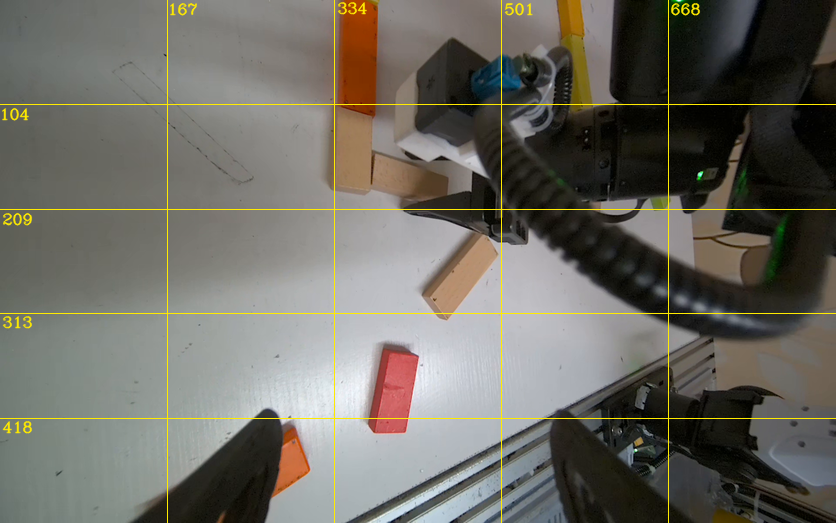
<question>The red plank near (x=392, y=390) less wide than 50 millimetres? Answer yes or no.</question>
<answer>yes</answer>
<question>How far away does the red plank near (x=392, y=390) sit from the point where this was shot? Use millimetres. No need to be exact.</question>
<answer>240 millimetres</answer>
